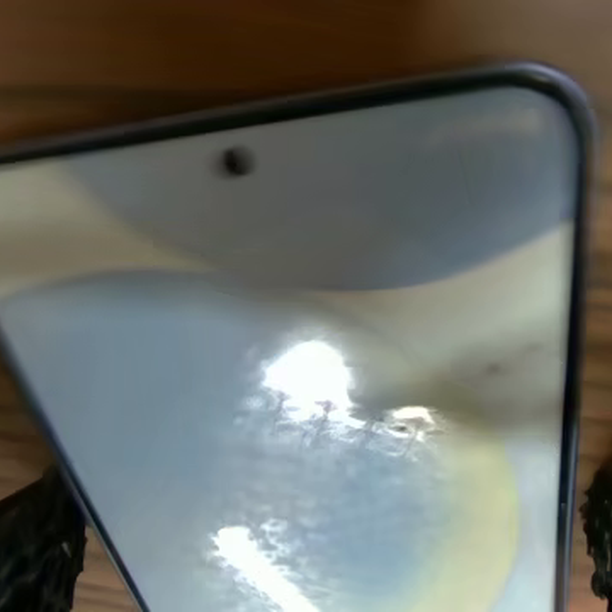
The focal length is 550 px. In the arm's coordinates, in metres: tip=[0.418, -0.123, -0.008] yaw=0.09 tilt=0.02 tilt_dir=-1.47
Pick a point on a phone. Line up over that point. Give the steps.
Phone: at (271, 277)
Where the gripper would land: (337, 502)
Error right in the image: about -0.008 m
Error up in the image: about 0.045 m
Image right, in the arm's axes = (cos(yaw), sin(yaw)) = (cos(0.09), sin(0.09)) = (0.996, 0.090)
Image up, in the arm's axes = (-sin(yaw), cos(yaw)) = (-0.090, 0.996)
Move = error right * image right + error up * image up = -0.008 * (0.996, 0.090) + 0.045 * (-0.090, 0.996) = (-0.012, 0.044) m
Goal = tip + move = (0.418, -0.123) + (-0.012, 0.044) = (0.406, -0.079) m
Distance to move = sqrt((-0.012)^2 + 0.044^2) = 0.046 m
Lined up before the move (within 0.02 m)? 0.046 >= 0.02, so no
